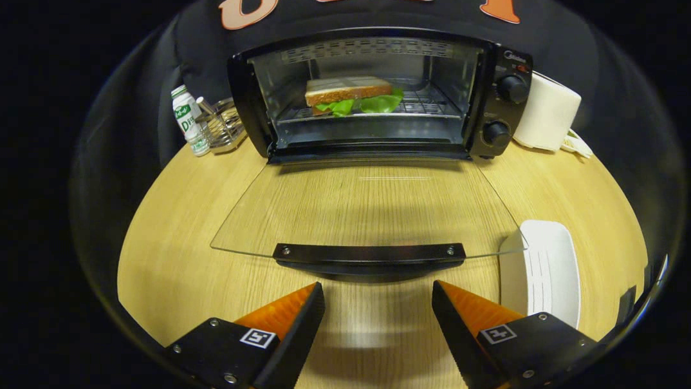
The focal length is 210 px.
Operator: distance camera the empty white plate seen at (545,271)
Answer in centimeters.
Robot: around 9.7 cm
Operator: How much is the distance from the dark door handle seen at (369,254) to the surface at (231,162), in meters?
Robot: around 0.295 m
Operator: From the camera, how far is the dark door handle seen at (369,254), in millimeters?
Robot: around 132 mm
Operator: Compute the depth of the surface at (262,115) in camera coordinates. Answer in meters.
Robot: around 0.215 m
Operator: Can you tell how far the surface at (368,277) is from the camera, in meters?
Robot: around 0.162 m
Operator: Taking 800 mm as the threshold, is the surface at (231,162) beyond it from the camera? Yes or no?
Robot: no
